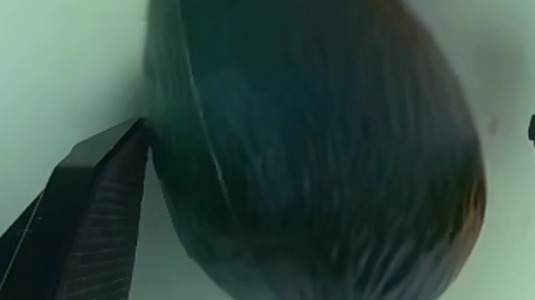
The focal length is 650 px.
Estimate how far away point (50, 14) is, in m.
0.128
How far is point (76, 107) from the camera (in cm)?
12.9
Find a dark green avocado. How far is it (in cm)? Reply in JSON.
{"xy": [317, 145], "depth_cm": 10.4}
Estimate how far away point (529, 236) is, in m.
0.155
